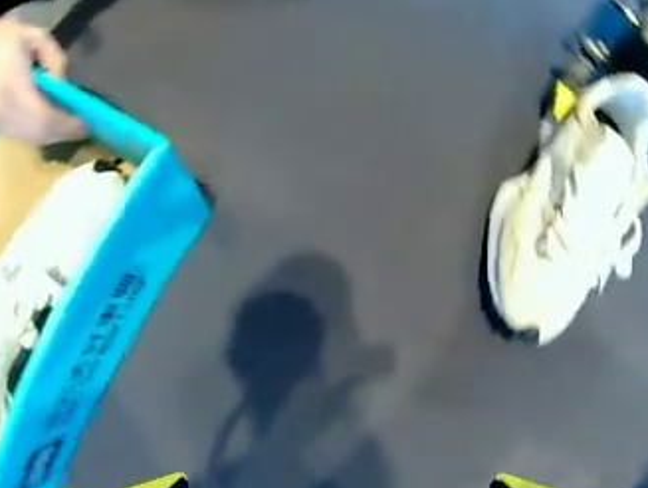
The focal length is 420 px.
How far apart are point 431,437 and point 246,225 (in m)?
0.251

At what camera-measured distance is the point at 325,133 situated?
384mm

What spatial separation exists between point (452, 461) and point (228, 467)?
20.6 centimetres

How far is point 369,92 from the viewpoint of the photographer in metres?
0.397

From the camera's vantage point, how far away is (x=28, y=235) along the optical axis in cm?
26.8

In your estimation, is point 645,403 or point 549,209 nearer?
point 549,209

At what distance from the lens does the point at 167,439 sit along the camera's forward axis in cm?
32.2

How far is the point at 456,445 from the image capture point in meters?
0.340

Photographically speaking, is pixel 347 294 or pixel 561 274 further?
pixel 347 294

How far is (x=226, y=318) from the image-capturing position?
34.6 centimetres

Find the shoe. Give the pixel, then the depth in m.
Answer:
(571, 203), 0.297 m

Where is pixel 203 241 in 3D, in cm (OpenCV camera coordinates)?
(-10.5, -0.5, 35.8)

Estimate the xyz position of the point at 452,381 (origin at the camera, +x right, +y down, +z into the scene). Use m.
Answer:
(0.117, 0.122, 0.350)

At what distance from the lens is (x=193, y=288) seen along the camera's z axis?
34.9cm

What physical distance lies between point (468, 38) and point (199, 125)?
1.010ft

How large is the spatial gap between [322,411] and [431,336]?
0.384ft

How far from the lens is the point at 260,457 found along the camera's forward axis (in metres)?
0.326

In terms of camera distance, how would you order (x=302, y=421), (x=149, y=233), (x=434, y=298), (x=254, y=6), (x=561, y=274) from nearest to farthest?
(x=149, y=233)
(x=561, y=274)
(x=302, y=421)
(x=434, y=298)
(x=254, y=6)
